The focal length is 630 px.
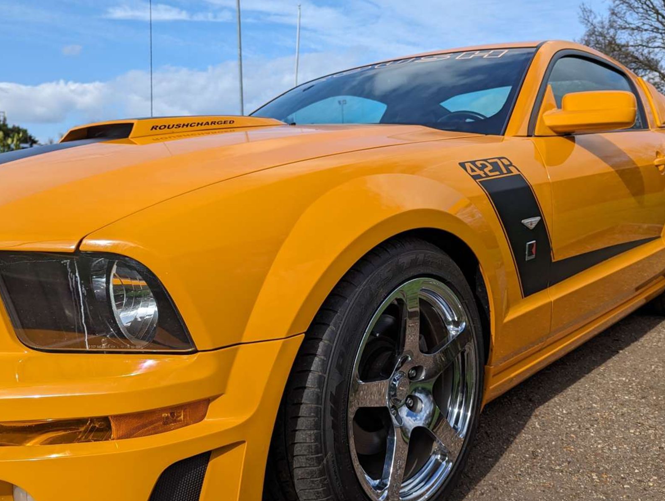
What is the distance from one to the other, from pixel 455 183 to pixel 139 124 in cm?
97

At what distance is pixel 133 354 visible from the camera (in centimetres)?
113

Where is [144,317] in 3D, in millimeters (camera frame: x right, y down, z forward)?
(-347, 123, 1150)

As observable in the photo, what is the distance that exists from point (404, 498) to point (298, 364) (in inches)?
21.2

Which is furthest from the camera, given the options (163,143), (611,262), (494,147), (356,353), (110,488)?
(611,262)

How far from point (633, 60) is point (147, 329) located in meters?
19.8

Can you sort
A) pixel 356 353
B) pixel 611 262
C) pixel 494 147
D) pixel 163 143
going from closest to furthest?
pixel 356 353, pixel 163 143, pixel 494 147, pixel 611 262

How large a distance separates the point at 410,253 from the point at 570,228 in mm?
899

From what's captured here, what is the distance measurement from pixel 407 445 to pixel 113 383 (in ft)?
2.75

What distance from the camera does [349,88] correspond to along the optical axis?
2.78 metres

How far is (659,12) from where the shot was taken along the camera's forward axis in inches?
677

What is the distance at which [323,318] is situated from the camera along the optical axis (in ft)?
4.44

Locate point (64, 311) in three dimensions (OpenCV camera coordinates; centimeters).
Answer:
(-49, 11, 113)

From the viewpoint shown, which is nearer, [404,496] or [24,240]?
[24,240]

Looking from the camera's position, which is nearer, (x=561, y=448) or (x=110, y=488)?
(x=110, y=488)

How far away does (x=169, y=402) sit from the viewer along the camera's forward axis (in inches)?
43.9

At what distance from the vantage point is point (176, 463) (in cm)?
115

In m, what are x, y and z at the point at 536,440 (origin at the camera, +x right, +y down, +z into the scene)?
(0.71, 0.66, 2.19)

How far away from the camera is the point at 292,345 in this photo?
1.26 metres

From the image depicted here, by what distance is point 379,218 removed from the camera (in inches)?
56.6

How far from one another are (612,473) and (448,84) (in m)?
1.48

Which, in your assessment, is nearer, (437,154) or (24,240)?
(24,240)

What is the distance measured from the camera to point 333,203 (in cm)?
139
